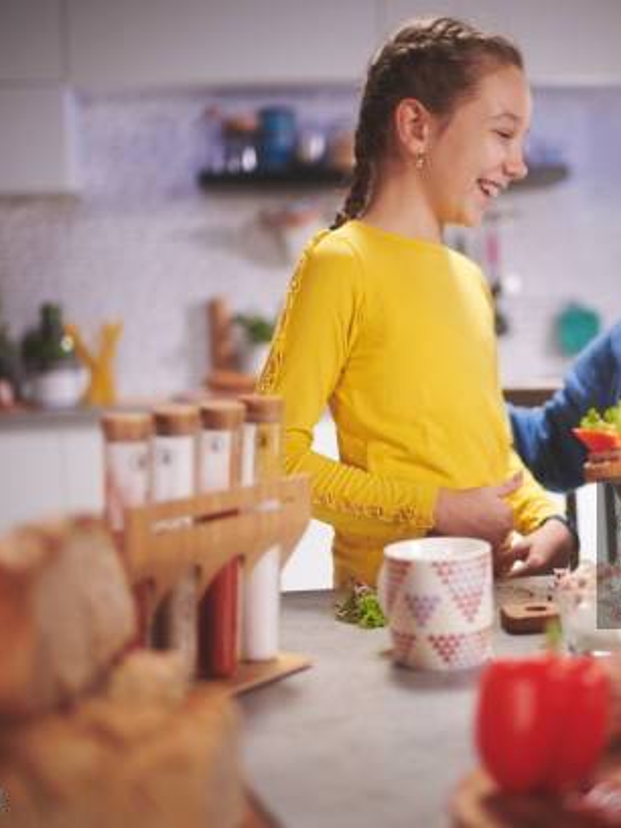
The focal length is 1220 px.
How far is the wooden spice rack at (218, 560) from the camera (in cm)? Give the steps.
Opposite edges: (238, 485), (238, 692)
Real span ~ 19.3 cm
Apparent span = 692 - 485 = 207 px
Distance from the camera = focal length * real span / apparent span = 1220 * 19.3 / 207 = 113.7 cm
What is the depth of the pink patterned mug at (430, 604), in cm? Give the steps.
Opposite edges: (437, 536), (437, 673)
Real span ~ 13.7 cm
Apparent span = 673 - 536 = 137 px
Distance from the camera = focal length * real span / apparent span = 1220 * 13.7 / 137 = 122.0 cm
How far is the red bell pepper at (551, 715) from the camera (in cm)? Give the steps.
Opposite edges: (542, 654), (542, 791)
Real span ~ 9.6 cm
Apparent span = 791 - 654 = 137 px
Distance from the camera = focal length * real span / apparent span = 1220 * 9.6 / 137 = 85.5 cm
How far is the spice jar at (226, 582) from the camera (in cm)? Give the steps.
Opposite edges: (219, 401), (218, 679)
Real span ~ 26.7 cm
Apparent span = sqrt((219 - 218)**2 + (679 - 401)**2) = 278 px
Distance from the camera = focal length * real span / apparent span = 1220 * 26.7 / 278 = 117.2 cm
